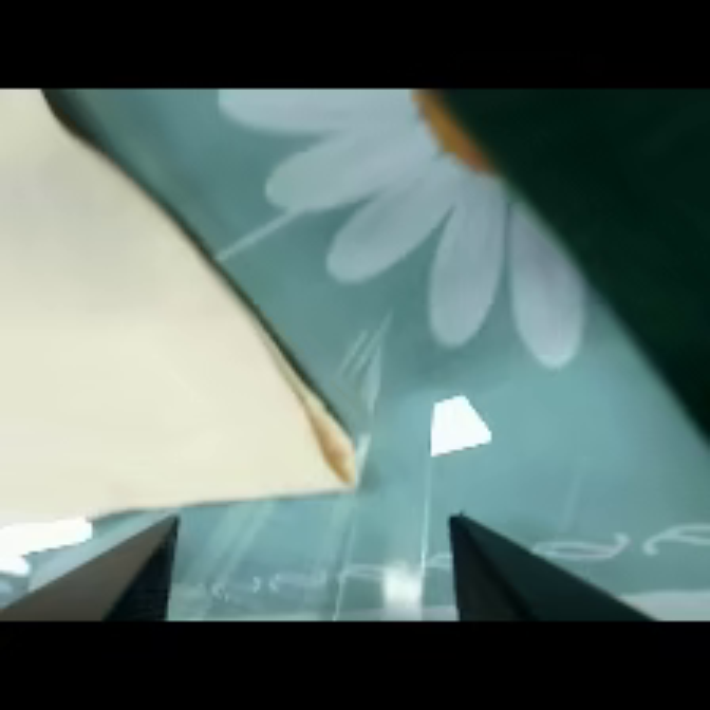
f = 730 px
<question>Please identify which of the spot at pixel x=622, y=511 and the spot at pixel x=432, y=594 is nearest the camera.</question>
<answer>The spot at pixel x=622, y=511, I think.</answer>
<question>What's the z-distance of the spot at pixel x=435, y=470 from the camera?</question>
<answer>It's 21.9 cm away.</answer>
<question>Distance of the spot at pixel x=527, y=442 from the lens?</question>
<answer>About 19.8 cm.</answer>
